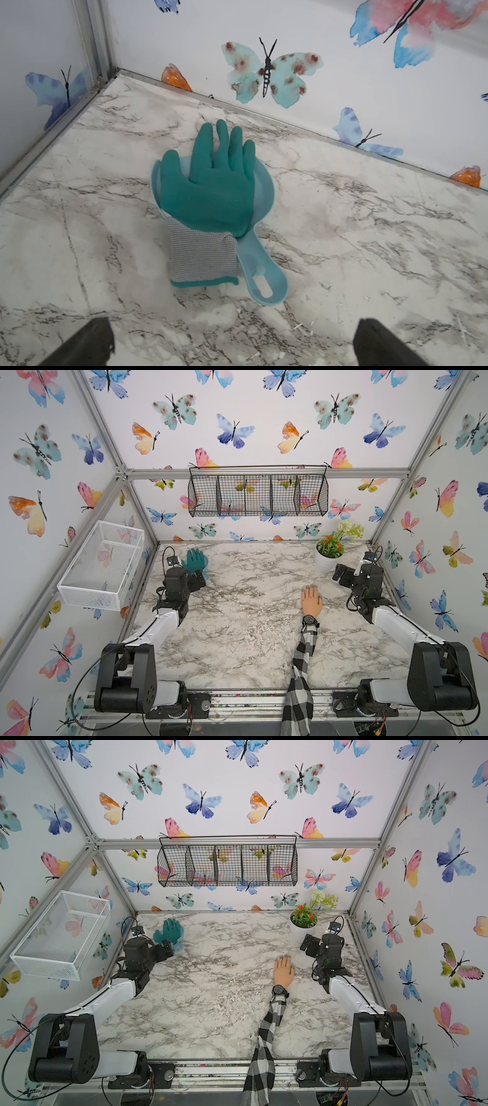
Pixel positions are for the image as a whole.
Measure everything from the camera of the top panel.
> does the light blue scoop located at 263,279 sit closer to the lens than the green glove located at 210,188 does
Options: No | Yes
Yes
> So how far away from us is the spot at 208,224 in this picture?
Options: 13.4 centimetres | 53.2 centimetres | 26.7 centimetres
26.7 centimetres
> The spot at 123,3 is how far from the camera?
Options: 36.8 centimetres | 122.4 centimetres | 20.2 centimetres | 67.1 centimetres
36.8 centimetres
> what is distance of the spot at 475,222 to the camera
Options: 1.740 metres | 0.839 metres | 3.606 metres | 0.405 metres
0.405 metres
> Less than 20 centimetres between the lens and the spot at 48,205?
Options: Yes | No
No
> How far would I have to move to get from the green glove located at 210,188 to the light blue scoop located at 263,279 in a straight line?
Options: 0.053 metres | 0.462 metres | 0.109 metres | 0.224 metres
0.109 metres
